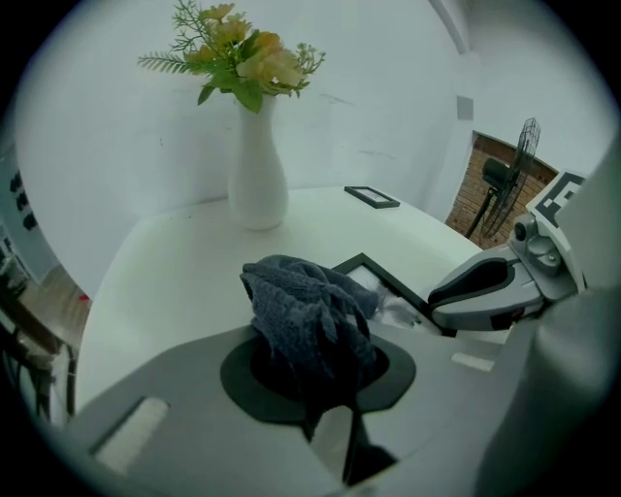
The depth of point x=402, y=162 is 629 mm.
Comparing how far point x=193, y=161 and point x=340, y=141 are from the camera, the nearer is point x=193, y=161.
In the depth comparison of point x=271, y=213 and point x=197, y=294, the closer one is point x=197, y=294.
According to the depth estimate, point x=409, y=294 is 146 mm from the camera.
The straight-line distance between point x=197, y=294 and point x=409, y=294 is 241 mm.
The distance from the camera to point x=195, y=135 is 227 mm.
